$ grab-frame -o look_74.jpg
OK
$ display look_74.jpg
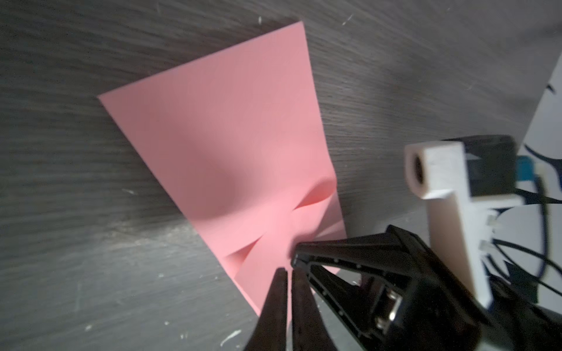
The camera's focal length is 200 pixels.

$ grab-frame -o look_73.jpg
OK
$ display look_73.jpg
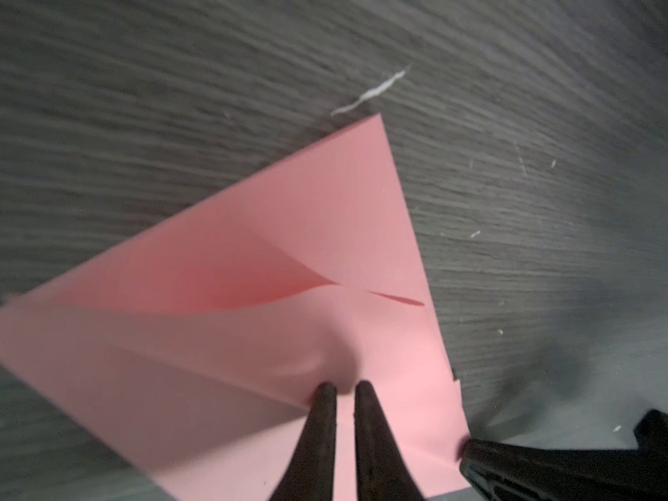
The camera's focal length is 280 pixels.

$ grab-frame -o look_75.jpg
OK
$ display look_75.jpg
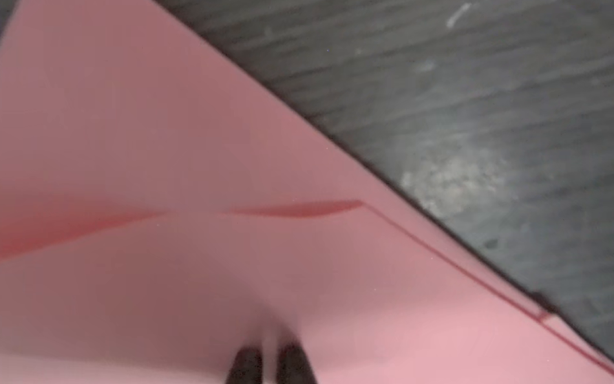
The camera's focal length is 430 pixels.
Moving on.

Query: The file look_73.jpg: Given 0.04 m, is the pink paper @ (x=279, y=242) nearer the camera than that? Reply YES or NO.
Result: NO
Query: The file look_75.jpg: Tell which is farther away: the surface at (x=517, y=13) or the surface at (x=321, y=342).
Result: For the surface at (x=517, y=13) versus the surface at (x=321, y=342), the deeper object is the surface at (x=321, y=342).
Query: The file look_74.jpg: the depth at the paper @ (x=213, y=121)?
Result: The paper @ (x=213, y=121) sits 0.099 m from the camera.
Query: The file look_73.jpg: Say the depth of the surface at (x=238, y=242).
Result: The surface at (x=238, y=242) is at a depth of 0.072 m.
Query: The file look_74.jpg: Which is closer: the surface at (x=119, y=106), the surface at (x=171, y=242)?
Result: Depth-wise, of the surface at (x=119, y=106) and the surface at (x=171, y=242), the nearer is the surface at (x=119, y=106).
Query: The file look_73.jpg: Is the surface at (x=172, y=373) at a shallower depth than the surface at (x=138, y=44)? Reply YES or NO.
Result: NO
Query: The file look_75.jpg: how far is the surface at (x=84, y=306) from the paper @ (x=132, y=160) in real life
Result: Measured point to point, the paper @ (x=132, y=160) and the surface at (x=84, y=306) are 0.035 m apart.
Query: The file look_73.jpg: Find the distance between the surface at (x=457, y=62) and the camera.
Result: The range from the camera to the surface at (x=457, y=62) is 0.078 m.
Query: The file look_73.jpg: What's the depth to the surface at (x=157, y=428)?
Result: The surface at (x=157, y=428) sits 0.081 m from the camera.
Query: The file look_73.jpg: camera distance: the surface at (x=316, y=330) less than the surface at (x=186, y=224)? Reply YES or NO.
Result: NO
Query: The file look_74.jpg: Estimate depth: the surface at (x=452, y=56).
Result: The camera is separated from the surface at (x=452, y=56) by 0.187 m.
